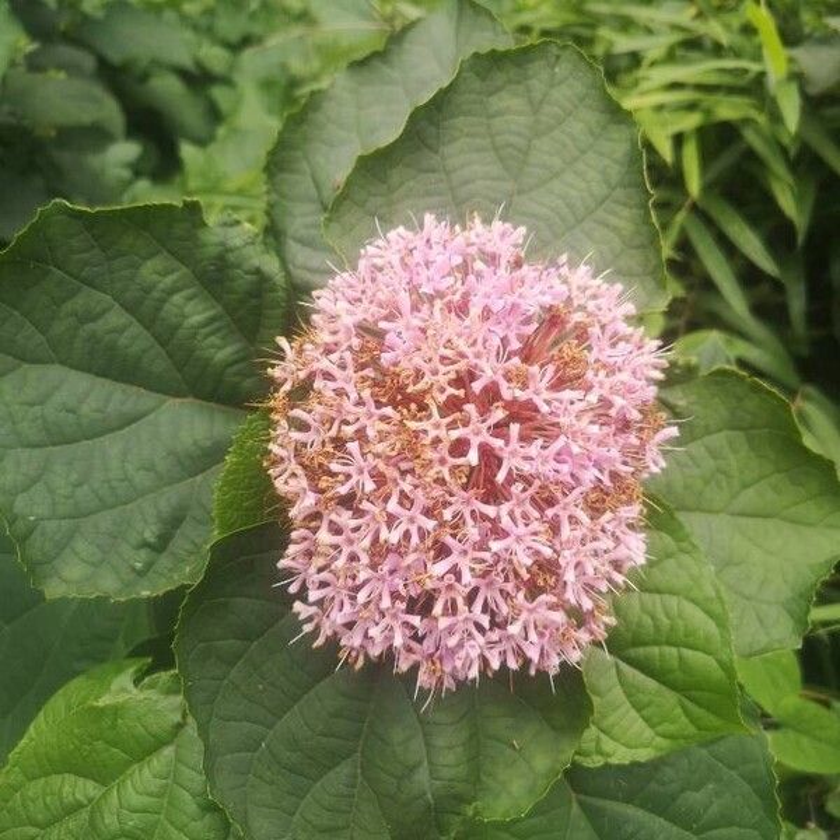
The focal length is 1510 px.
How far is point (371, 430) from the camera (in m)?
0.37
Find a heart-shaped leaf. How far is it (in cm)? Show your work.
Position in the image: (350, 721)
Endpoints: (177, 654), (543, 791)
Size in the image = sqrt((543 - 177)^2 + (791 - 654)^2) = 391 px
Physical size ≈ 10.3 cm
Depth = focal length * physical size / size in the image = 1510 * 10.3 / 391 = 39.8 cm
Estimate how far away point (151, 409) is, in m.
0.42
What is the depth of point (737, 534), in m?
0.43
